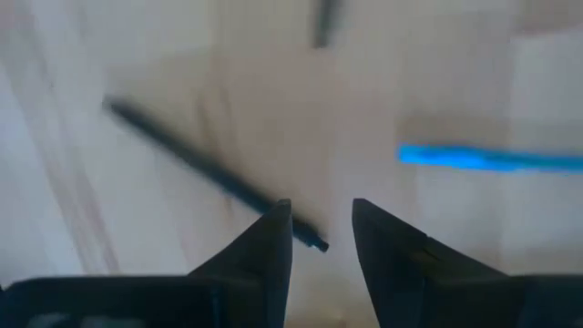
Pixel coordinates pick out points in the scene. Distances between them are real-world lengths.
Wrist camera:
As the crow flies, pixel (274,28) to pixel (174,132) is 0.08 m.
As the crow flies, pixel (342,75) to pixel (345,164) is 0.05 m.
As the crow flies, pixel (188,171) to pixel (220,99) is 0.05 m.
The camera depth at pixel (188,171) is 0.17 m.
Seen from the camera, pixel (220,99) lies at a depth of 0.16 m.
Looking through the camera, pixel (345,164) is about 0.16 m away.
